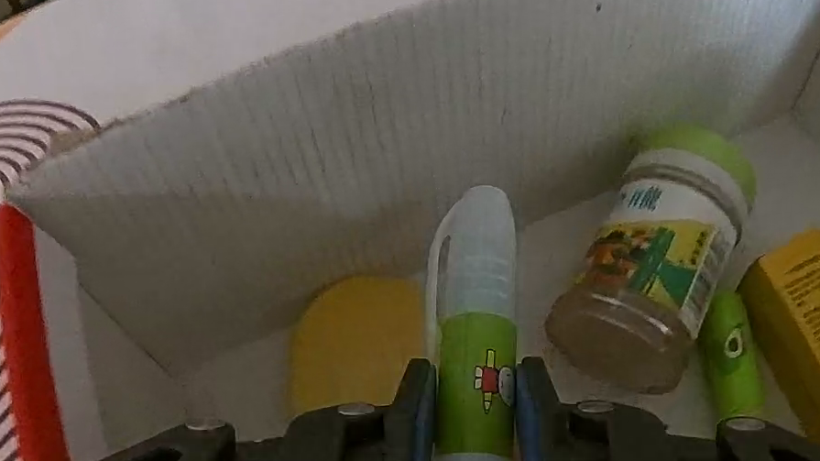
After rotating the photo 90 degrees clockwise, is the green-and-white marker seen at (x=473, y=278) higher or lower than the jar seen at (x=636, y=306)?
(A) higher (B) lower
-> A
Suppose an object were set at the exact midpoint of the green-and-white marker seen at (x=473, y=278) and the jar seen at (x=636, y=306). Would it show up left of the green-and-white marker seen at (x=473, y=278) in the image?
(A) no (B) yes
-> A
